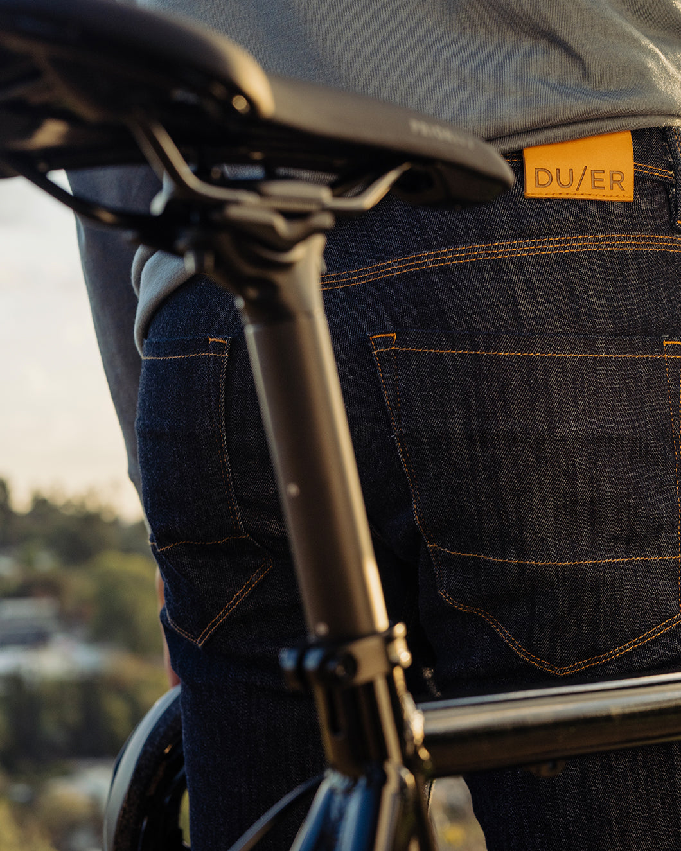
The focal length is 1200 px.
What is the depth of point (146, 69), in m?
0.42
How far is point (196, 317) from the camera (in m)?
0.66
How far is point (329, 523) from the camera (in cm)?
48.0
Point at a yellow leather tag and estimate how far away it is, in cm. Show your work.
Position in the image: (581, 169)
Edges: (525, 173), (633, 164)
Size in pixels = sqrt((633 - 525)**2 + (173 - 164)**2) = 108 px
Real size ~ 5.7 cm
Depth = focal length * real size / size in pixels = 1200 * 5.7 / 108 = 63.3 cm
